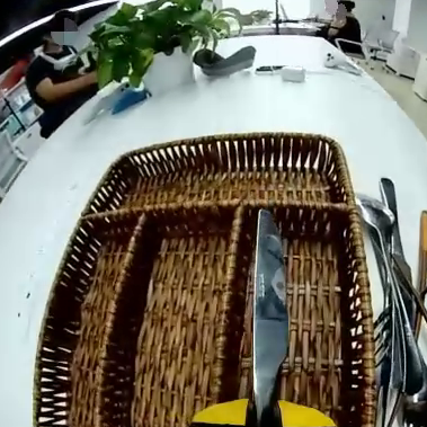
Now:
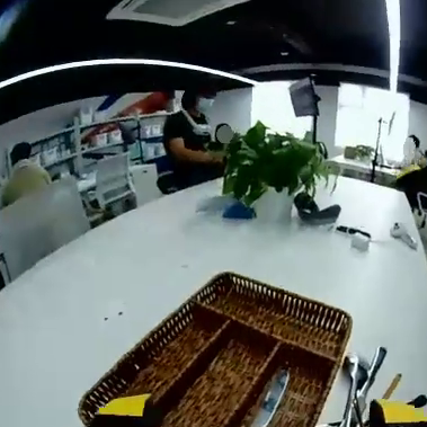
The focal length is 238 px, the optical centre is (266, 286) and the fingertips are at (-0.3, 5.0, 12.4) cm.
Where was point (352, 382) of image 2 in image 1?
[376, 235]
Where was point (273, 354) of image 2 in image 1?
[236, 234]
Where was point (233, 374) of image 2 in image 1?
[188, 296]
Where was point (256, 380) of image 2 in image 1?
[228, 288]
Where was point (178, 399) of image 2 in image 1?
[130, 382]
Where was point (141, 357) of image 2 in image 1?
[58, 339]
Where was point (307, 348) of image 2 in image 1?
[283, 202]
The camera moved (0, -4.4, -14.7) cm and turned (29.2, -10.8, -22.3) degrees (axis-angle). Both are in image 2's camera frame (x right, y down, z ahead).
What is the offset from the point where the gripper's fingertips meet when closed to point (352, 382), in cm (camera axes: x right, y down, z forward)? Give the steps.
Match in image 1: (376, 235)
Lens distortion: large, but it has little effect on this depth
Without the rotation = (376, 235) rotated by (-29.2, 10.8, 22.3) degrees = (435, 425)
Disparity in x = 435 − 352 = 83 px
Pixels from centre = 435 − 266 = 169 px
Depth = (focal length × move right − pixels from centre × move ahead) ÷ disparity = (238 × 0 − 169 × (-14.7)) ÷ 83 = (0 − (-2484.3)) ÷ 83 = 2484.3 ÷ 83 = 29.9 cm
Right of the camera ≈ 12.0 cm
Down from the camera ≈ 13.4 cm
Offset = (right, down, depth) − fingertips = (12.0, 13.4, 29.9) − (-0.3, 5.0, 12.4) = (12.3, 8.4, 17.5) cm
Between the fingers? no
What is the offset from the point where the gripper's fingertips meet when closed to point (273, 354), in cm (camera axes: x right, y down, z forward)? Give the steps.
Match in image 1: (236, 234)
Lens distortion: small
Without the rotation = (236, 234) rotated by (-29.2, 10.8, 22.3) degrees = (279, 357)
Disparity in x = 279 − 273 = 6 px, too small to triangulate
Estimated depth ≈ 30.3 cm
Right of the camera = (x − centre x) × depth ÷ focal length = (273 − 266) × 30.3 ÷ 238 = 0.9 cm
Down from the camera = (y − centre y) × depth ÷ focal length = (354 − 286) × 30.3 ÷ 238 = 8.7 cm
Offset = (right, down, depth) − fingertips = (0.9, 8.7, 30.3) − (-0.3, 5.0, 12.4) = (1.2, 3.7, 17.9) cm
Between the fingers? no
